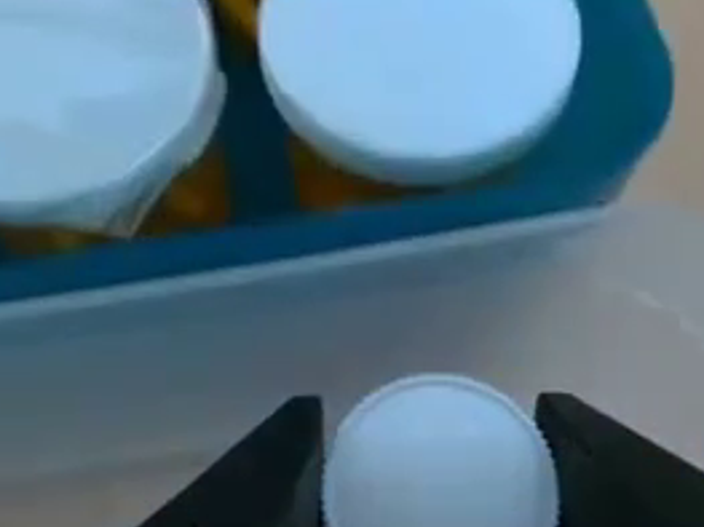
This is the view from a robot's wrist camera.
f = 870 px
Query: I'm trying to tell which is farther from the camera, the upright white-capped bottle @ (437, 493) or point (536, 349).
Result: point (536, 349)
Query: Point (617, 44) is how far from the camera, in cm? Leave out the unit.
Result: 12.0
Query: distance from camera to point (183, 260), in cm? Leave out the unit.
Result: 10.7
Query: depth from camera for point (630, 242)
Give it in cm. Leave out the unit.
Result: 18.2
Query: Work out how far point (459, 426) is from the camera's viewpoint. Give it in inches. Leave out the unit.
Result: 3.7
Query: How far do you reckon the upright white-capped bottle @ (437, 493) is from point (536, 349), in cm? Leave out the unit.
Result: 8.5
